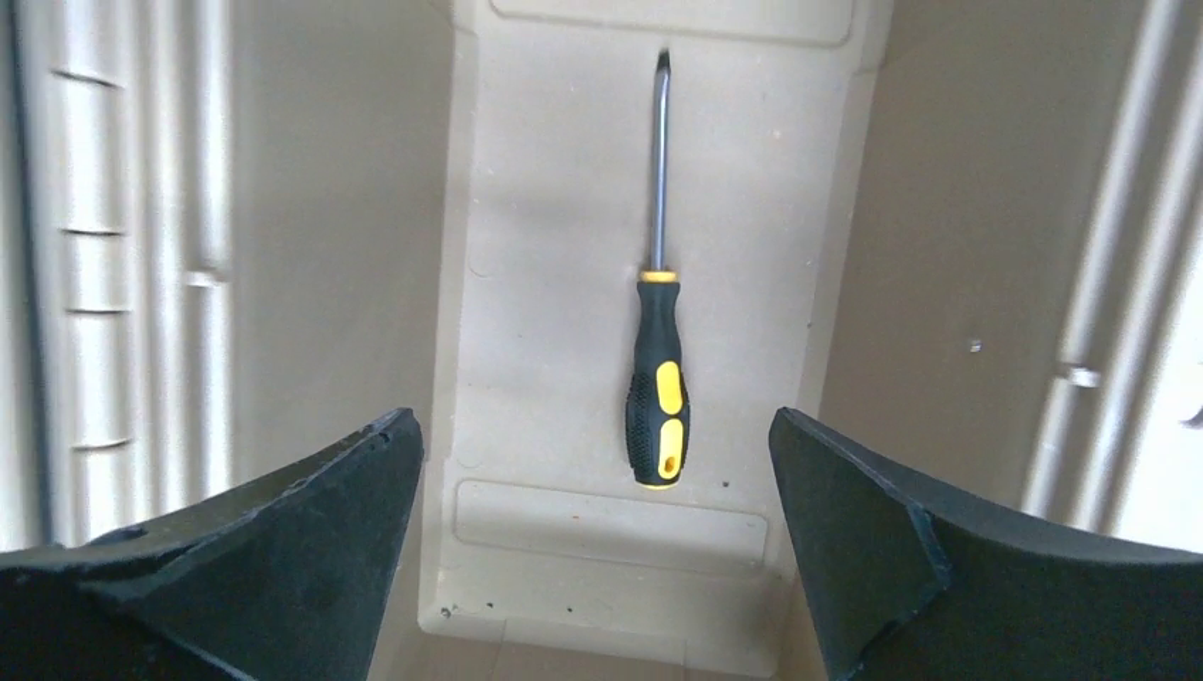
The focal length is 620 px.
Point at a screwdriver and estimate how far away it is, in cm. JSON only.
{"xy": [657, 397], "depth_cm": 27.8}
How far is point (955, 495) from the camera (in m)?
0.091
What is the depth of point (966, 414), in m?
0.172
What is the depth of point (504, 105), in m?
0.283
